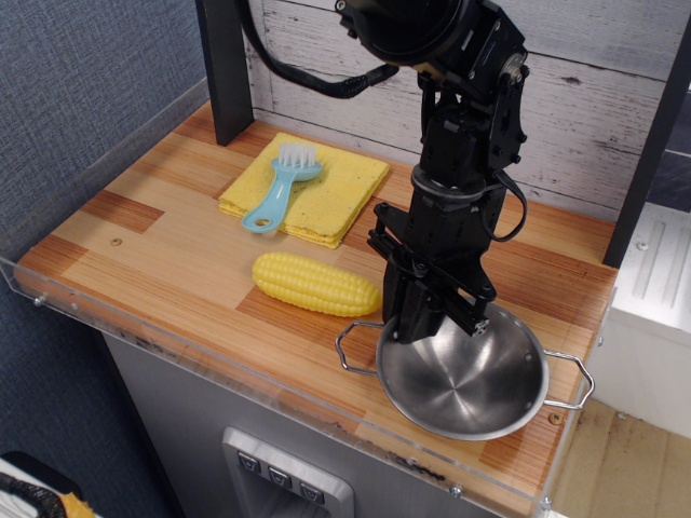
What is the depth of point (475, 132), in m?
0.322
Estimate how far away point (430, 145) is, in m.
0.340
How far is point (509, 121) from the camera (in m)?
0.327
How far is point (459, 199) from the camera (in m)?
0.339
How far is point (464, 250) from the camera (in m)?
0.375
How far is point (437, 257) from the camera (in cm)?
36.4
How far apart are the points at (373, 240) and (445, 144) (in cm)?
10.3
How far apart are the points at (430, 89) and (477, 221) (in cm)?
7.9
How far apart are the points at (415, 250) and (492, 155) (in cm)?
7.3
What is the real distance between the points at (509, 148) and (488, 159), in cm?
1.9
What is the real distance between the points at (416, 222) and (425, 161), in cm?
3.8
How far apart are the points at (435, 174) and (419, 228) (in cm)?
3.5
